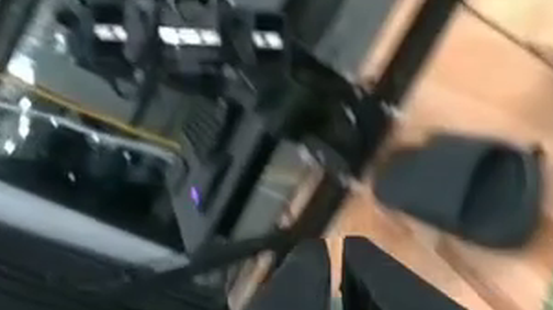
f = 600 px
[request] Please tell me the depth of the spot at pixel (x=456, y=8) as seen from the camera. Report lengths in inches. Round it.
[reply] around 30 in
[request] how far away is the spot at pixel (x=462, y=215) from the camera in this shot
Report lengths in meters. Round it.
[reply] around 0.51 m
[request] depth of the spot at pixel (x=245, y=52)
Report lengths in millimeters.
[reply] around 580 mm
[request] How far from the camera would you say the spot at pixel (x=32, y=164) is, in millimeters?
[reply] around 3899 mm
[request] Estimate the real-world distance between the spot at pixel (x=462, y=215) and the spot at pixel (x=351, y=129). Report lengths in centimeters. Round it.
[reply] around 29 cm
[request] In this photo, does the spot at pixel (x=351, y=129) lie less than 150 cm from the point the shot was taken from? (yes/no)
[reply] yes
